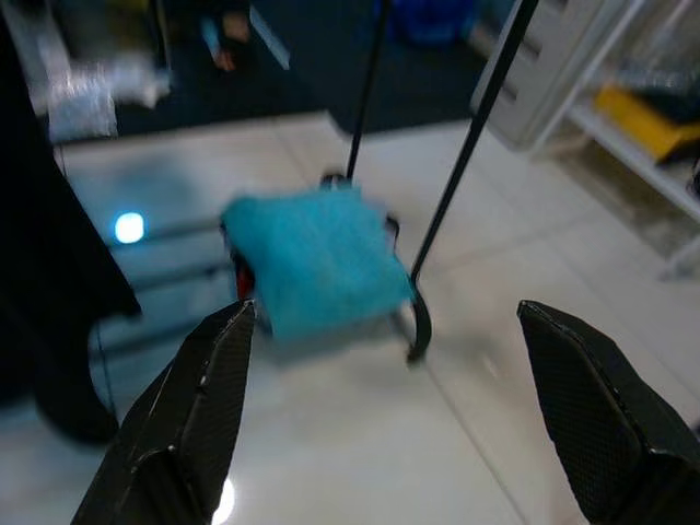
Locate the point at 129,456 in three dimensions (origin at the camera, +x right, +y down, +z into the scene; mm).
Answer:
(-33, 29, 65)

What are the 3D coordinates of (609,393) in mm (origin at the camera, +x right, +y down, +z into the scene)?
(45, 23, 76)

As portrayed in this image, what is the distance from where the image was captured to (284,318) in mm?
770

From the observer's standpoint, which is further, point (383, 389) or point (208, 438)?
point (383, 389)

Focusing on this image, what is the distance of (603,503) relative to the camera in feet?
0.248

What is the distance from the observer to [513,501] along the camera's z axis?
2.527 feet

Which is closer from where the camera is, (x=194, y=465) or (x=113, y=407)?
(x=194, y=465)

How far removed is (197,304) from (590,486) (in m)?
0.910

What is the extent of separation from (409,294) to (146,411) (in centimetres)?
75.9

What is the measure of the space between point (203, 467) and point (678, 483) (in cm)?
7.3

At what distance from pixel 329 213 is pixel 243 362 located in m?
0.761

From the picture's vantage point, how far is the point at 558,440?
9.2cm

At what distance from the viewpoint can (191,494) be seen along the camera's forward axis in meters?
0.070

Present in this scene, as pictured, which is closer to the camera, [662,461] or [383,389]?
[662,461]

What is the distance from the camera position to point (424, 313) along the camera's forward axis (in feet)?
2.765

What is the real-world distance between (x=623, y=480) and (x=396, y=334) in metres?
0.899

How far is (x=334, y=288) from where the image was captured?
0.762 metres

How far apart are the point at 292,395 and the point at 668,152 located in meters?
1.204

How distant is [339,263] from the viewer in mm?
783

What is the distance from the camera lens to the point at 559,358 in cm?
9.1

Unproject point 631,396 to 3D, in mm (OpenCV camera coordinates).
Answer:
(47, 23, 74)

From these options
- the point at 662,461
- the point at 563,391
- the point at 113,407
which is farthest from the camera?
the point at 113,407

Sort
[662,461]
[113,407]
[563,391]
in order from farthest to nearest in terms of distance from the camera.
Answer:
[113,407] → [563,391] → [662,461]
